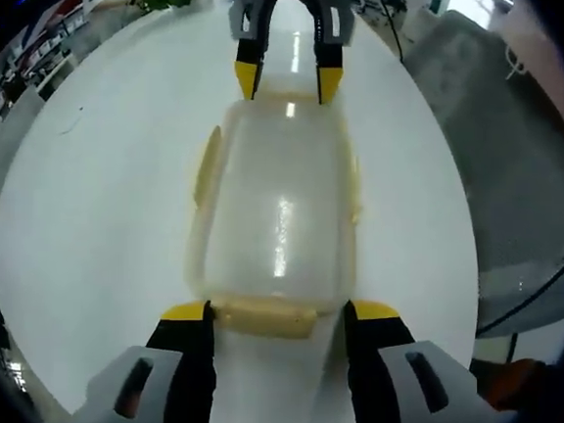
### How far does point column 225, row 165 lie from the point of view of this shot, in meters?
Depth: 0.162 m.

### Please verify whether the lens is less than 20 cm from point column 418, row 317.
Yes

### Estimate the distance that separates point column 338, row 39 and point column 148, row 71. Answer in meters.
Around 0.309 m, point to point.

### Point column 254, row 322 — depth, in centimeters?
It's 11.0 cm away.

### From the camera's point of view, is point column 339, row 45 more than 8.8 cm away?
Yes

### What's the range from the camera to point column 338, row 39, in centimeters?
The depth is 12.2 cm.

